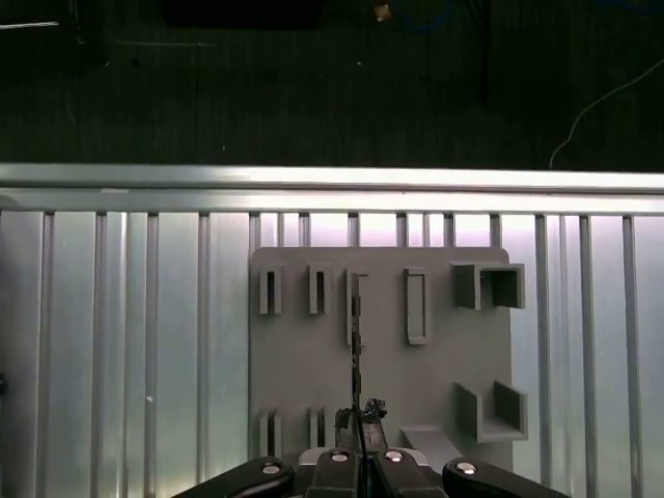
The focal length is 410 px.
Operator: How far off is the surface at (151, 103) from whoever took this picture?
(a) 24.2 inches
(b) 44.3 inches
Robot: b
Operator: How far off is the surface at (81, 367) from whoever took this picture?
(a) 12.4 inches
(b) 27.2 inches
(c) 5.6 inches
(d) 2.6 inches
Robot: a
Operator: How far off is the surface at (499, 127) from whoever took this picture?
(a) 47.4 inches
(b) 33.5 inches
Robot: a
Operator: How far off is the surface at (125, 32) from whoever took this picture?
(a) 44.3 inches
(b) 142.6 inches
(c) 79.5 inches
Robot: a
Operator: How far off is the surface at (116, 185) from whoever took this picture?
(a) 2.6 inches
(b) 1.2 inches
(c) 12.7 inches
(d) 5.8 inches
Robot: c
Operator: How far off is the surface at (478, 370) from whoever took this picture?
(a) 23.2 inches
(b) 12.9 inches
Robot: b
